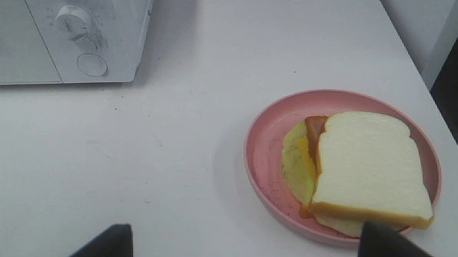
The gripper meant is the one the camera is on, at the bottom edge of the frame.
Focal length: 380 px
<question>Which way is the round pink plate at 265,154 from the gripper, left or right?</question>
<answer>Right</answer>
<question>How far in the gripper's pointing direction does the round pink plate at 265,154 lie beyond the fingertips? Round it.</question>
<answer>0.31 m</answer>
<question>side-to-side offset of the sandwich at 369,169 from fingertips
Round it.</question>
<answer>Right by 0.13 m</answer>
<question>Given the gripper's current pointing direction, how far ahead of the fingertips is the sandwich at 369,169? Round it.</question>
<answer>0.24 m</answer>
